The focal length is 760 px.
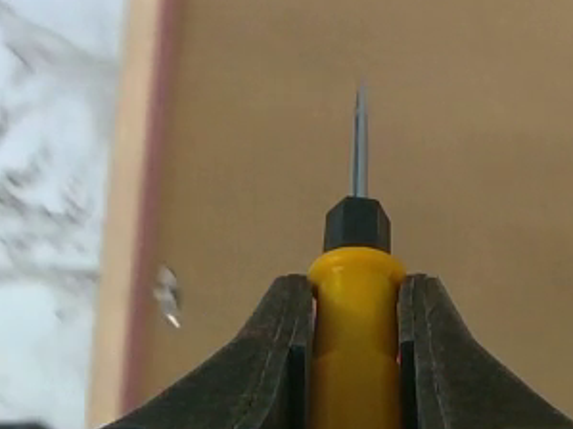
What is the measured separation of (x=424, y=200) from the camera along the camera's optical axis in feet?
0.809

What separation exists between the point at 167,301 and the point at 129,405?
0.043 m

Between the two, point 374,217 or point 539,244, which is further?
point 539,244

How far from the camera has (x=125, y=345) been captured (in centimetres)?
29.4

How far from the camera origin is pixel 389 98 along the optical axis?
0.820ft

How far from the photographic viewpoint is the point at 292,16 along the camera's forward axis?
26.4 centimetres

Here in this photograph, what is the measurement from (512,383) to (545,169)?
154mm

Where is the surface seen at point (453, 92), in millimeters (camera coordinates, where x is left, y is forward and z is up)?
(-54, 240, 40)

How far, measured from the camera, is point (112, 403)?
0.978 ft

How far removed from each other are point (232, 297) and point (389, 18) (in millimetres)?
115

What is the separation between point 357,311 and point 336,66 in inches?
5.76

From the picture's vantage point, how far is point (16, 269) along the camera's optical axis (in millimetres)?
342

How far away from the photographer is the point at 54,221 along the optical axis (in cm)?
33.0

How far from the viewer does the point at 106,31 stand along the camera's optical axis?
313mm

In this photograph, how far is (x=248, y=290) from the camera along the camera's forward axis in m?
0.279

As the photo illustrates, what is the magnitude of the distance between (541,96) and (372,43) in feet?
0.196

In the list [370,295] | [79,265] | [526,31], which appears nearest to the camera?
[370,295]

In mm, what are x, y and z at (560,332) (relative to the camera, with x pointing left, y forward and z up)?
(-86, 229, -37)

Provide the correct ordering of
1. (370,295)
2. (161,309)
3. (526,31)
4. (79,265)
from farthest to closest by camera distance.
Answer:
(79,265) → (161,309) → (526,31) → (370,295)

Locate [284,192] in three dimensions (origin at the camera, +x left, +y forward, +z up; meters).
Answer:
(0.000, 0.270, 0.008)

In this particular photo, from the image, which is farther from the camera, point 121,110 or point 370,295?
point 121,110

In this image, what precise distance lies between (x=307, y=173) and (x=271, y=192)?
1.6 cm

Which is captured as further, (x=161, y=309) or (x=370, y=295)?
(x=161, y=309)
